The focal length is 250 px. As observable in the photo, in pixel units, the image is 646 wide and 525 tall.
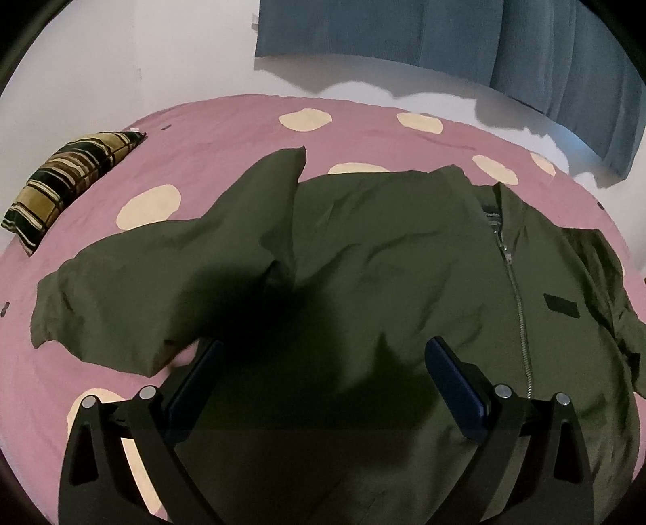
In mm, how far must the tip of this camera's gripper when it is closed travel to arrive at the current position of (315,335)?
31

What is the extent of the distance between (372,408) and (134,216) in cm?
33.5

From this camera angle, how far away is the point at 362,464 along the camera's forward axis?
107 mm

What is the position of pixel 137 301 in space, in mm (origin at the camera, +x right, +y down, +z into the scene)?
(-152, 24, 159)

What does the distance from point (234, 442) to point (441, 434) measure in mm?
125

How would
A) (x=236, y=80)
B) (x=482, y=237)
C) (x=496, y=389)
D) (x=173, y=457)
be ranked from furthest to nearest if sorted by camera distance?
(x=236, y=80) → (x=482, y=237) → (x=496, y=389) → (x=173, y=457)

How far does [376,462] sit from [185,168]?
0.416 metres

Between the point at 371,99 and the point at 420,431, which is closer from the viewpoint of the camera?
the point at 420,431

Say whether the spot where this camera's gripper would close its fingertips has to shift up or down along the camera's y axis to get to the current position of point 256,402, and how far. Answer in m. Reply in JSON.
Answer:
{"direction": "down", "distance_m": 0.044}

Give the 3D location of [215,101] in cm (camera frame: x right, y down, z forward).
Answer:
(-30.6, -47.5, 52.7)

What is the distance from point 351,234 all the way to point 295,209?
0.210ft

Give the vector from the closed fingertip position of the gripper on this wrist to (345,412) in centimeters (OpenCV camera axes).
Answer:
(1.3, 4.8, -0.2)

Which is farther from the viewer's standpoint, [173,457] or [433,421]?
[433,421]

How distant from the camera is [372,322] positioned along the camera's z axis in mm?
169

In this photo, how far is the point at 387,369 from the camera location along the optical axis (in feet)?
0.479

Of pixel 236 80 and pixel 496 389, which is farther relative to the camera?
pixel 236 80

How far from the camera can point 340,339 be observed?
15.9 centimetres

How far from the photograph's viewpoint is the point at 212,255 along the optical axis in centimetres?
12.6

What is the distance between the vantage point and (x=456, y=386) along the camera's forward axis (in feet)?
0.248

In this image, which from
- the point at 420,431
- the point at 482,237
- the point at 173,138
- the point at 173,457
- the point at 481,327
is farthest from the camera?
the point at 173,138

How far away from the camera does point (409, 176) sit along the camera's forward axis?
0.924 ft

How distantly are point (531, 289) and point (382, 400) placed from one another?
20.1cm

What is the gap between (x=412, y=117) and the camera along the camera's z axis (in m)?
0.455

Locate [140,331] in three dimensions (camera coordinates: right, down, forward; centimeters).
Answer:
(-13.8, 4.6, 14.4)

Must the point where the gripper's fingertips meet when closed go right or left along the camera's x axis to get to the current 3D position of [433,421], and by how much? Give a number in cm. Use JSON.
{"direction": "right", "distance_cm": 6.8}

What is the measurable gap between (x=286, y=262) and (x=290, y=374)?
7.0 centimetres

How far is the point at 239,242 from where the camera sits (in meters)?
0.131
